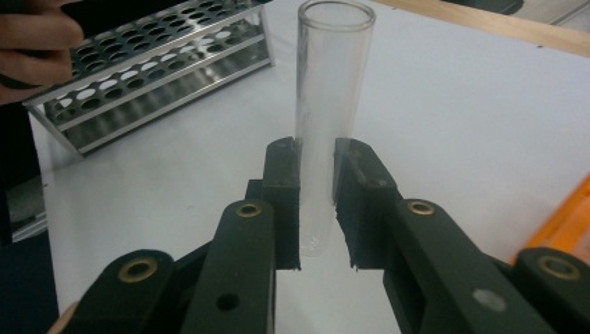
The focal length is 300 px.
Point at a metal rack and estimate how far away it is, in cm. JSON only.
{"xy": [169, 38], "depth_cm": 30.5}
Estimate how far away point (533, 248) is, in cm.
6.3
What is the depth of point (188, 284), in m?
0.067
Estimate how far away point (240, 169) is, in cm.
26.3
